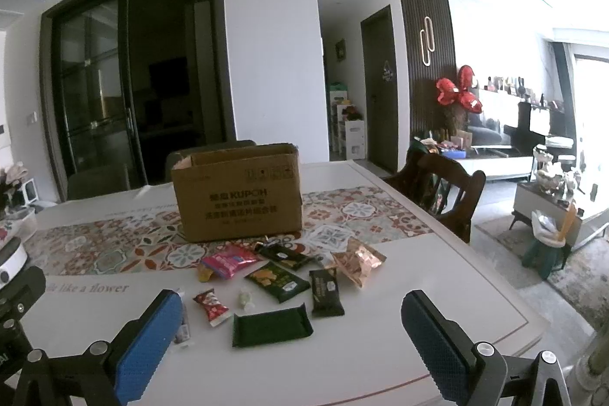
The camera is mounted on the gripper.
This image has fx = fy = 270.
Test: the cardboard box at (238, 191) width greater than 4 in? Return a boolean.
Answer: True
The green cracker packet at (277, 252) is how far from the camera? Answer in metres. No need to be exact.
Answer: ~0.44 m
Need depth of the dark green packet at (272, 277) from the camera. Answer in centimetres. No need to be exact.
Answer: ~37 cm
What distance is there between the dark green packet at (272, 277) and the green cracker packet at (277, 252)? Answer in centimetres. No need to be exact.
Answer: ~7 cm
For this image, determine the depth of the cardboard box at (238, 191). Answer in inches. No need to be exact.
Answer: ~18 in
